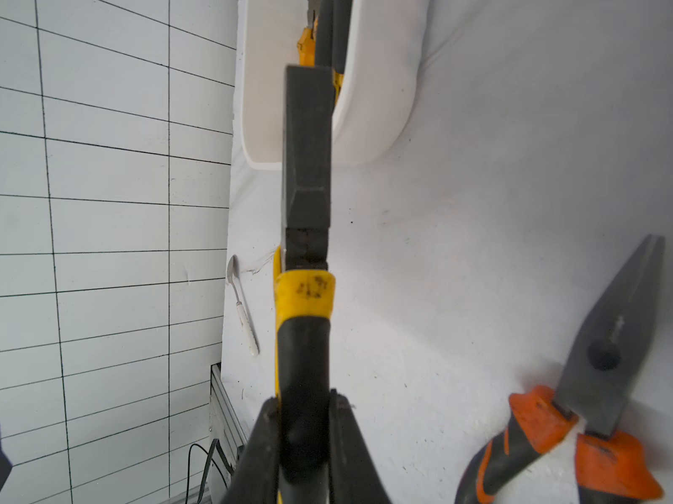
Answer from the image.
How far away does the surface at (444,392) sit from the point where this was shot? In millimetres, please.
Its depth is about 177 mm.
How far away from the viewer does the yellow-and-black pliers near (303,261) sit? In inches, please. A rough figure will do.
Estimated at 3 in.
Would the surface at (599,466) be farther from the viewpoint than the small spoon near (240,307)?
No
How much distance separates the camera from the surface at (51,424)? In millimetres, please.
Depth: 441 mm.
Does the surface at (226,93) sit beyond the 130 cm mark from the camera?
No
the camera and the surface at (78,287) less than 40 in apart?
Yes
